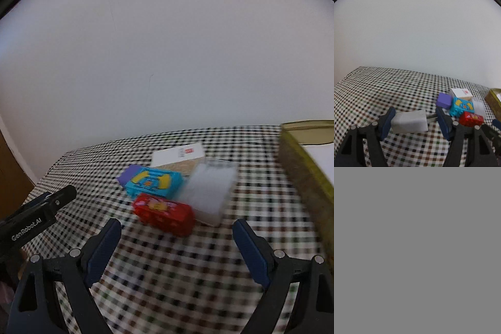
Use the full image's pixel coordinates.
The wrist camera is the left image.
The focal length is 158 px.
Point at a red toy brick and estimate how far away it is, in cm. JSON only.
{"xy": [165, 211], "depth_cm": 15.4}
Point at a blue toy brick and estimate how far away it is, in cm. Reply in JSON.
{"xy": [154, 184], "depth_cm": 19.3}
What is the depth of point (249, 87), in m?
0.237
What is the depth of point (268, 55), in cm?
17.8
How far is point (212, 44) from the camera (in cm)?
19.9
